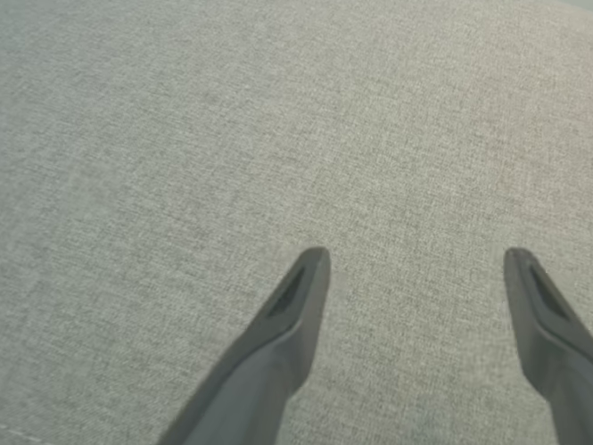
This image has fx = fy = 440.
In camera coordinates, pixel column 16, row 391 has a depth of 15.6cm.
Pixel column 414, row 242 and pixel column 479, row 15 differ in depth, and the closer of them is pixel column 414, row 242.
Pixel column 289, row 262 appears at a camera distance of 17.3cm.
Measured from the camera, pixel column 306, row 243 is 17.7cm away.
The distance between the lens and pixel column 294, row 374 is 8.6cm.
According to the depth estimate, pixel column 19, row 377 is 15.8cm from the camera.
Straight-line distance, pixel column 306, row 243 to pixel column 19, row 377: 10.2cm.
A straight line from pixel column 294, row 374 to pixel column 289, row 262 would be 8.8cm long.
